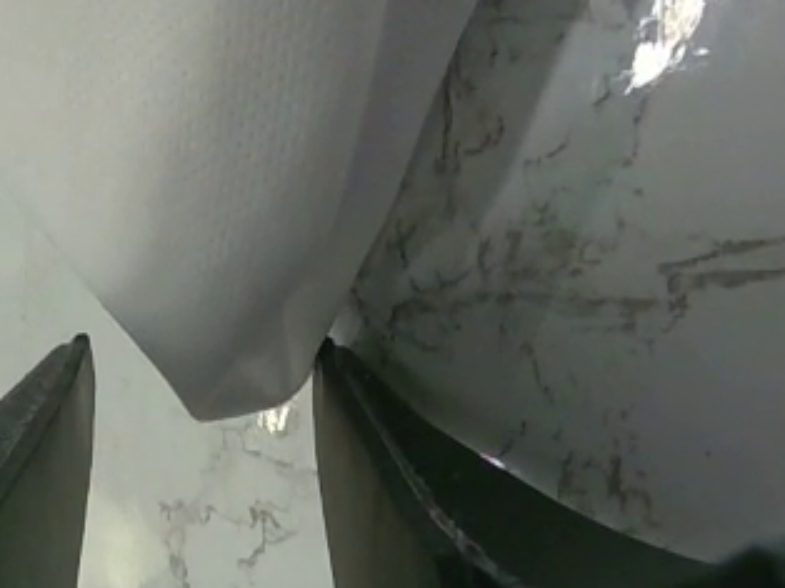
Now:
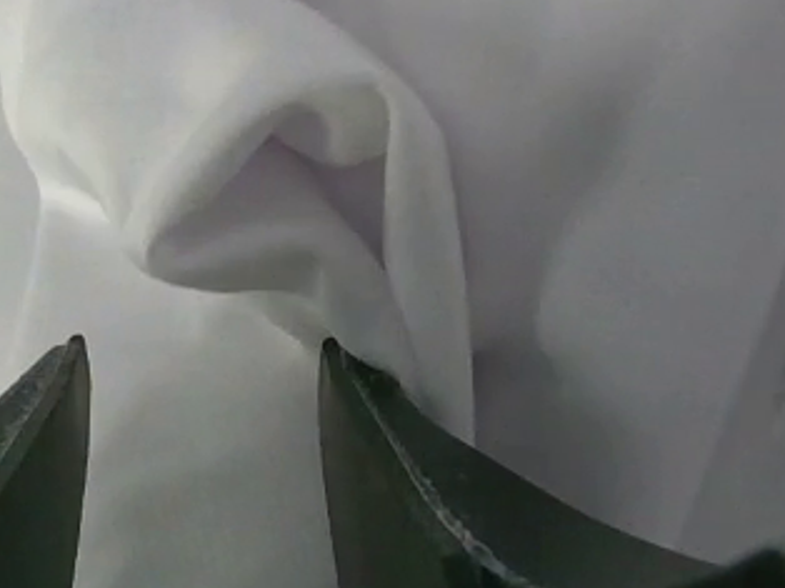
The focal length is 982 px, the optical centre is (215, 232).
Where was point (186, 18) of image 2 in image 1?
out of view
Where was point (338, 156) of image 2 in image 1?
out of view
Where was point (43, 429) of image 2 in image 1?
on the gripper
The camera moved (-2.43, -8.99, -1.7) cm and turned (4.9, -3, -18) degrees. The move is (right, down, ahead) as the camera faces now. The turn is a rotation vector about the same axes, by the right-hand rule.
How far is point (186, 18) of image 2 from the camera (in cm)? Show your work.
Match in image 1: out of view, so can't triangulate
Depth by eye ≈ 15.9 cm
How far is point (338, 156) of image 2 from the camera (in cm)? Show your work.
Match in image 1: out of view, so can't triangulate
Depth by eye ≈ 14.7 cm
